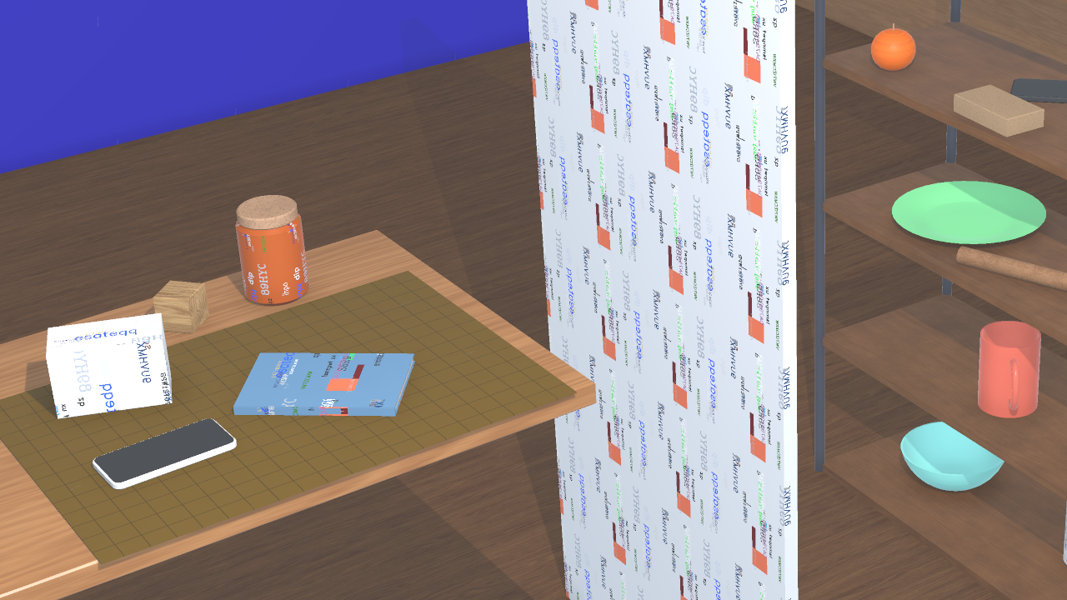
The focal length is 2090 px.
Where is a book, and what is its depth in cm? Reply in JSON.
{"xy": [325, 384], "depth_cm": 230.7}
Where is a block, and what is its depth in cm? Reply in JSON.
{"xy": [182, 306], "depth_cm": 244.8}
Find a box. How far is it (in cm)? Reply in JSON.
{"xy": [108, 366], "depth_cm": 227.7}
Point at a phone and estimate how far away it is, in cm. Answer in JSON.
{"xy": [163, 453], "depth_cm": 219.8}
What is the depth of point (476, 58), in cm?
522.9
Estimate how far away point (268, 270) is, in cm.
248.8
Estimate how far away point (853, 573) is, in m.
3.131
